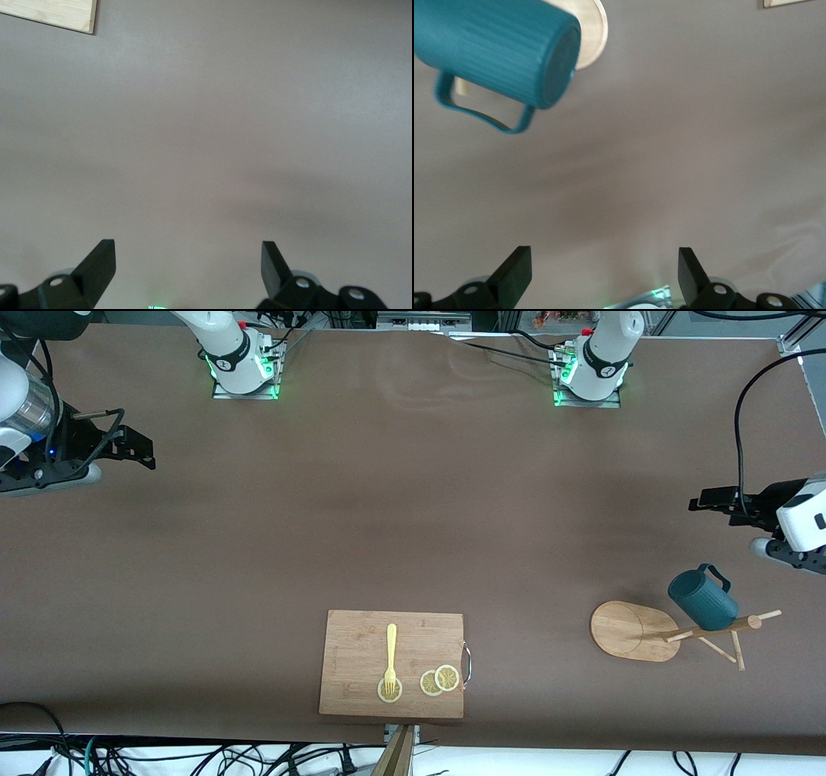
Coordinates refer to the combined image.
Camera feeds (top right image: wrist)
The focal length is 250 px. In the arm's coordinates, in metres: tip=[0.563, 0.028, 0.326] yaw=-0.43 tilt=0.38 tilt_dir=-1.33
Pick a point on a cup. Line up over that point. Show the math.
Cup: pixel (497, 55)
Spot straight below the gripper: (572, 127)
Gap right in the picture ≈ -0.055 m
Gap up in the picture ≈ 0.122 m
Picture right, in the arm's axes = (cos(yaw), sin(yaw)) = (cos(-0.43), sin(-0.43)) = (0.909, -0.417)
Picture up, in the arm's axes = (-sin(yaw), cos(yaw)) = (0.417, 0.909)
Move = gap right * picture right + gap up * picture up = -0.055 * (0.909, -0.417) + 0.122 * (0.417, 0.909) = (0.001, 0.134) m
New position = tip + move = (0.563, 0.028) + (0.001, 0.134) = (0.564, 0.162) m
Distance to move = sqrt(0.001^2 + 0.134^2) = 0.134 m
Lined up before the move (within 0.02 m)? 0.134 >= 0.02, so no
